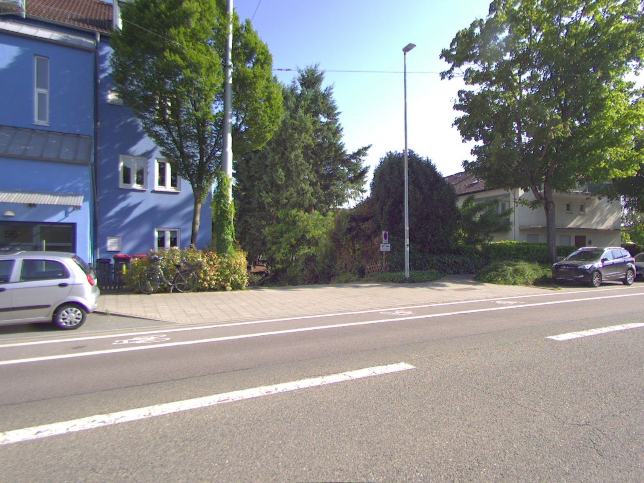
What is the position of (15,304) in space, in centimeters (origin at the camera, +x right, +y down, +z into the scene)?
(-585, 116, 791)

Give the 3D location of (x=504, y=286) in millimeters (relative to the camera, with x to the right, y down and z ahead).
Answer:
(7230, 1694, 15250)

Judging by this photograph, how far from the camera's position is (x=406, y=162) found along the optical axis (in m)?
21.1

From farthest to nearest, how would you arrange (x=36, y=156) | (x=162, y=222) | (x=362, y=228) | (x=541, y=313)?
(x=362, y=228), (x=162, y=222), (x=36, y=156), (x=541, y=313)

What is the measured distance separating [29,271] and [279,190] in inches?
907

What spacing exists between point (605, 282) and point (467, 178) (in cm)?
2375

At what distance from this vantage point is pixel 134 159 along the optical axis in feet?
61.7

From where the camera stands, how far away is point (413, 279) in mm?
17063

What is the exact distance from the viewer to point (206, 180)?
14.9 metres

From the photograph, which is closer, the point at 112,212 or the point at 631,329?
the point at 631,329

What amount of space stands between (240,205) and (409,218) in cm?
2028

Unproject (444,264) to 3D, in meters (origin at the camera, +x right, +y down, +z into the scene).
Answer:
(6.72, 1.20, 21.37)

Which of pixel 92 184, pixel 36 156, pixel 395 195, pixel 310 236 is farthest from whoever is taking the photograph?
pixel 310 236

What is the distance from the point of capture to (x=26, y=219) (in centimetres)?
1243

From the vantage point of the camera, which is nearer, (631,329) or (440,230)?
(631,329)

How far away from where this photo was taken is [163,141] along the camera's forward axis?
13963 mm

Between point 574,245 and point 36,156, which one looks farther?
point 574,245

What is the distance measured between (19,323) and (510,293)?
1327 cm

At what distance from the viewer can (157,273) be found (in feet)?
41.4

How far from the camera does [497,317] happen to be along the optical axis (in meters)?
7.92

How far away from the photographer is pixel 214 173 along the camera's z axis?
13.9 meters

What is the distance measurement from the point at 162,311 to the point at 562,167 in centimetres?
1940

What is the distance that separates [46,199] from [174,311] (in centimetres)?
560
